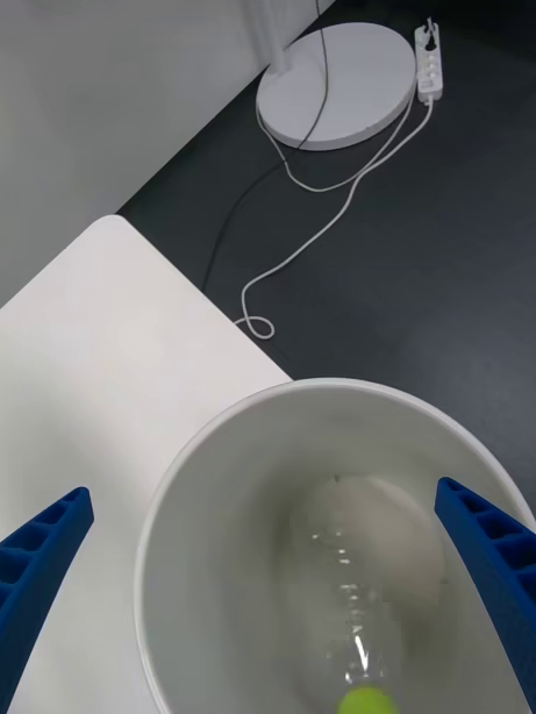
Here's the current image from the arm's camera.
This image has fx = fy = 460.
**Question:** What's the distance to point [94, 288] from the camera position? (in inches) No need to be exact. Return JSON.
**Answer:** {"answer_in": 25}

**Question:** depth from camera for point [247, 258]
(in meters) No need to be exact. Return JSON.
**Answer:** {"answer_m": 1.49}

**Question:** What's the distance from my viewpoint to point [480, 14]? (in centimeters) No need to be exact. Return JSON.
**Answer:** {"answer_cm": 165}

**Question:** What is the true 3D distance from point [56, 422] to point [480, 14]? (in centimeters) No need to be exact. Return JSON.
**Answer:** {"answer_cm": 199}

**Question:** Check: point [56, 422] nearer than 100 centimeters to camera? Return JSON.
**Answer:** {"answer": true}

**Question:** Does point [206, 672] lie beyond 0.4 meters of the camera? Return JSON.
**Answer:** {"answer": false}

